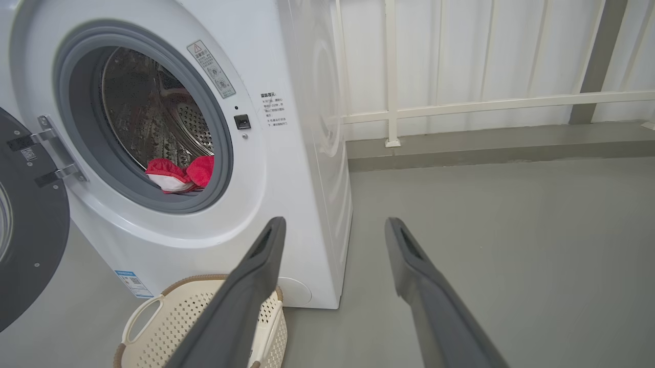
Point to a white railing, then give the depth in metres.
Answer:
(461, 108), 1.200 metres

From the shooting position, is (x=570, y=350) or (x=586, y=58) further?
(x=586, y=58)

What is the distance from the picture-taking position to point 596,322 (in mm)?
481

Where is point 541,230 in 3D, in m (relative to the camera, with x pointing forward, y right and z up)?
(0.725, 0.637, -0.076)

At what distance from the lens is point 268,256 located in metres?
0.09

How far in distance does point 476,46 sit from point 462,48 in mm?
58

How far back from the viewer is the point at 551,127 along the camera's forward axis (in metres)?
1.16

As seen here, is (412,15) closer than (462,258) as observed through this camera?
No

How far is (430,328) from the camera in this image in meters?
0.07

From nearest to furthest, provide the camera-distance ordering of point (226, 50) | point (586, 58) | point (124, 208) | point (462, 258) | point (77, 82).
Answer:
1. point (226, 50)
2. point (77, 82)
3. point (124, 208)
4. point (462, 258)
5. point (586, 58)

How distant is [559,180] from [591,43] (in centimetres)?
66.9

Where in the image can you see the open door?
(25, 225)

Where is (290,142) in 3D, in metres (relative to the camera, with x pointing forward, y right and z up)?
(0.377, -0.054, 0.095)

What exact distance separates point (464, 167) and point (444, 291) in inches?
48.66

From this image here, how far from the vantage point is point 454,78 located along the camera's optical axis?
1168 millimetres

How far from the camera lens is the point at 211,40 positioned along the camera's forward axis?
0.33 meters

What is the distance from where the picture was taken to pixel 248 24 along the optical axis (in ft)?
0.99

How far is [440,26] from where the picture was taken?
1072 mm

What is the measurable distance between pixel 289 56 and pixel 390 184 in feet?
2.84
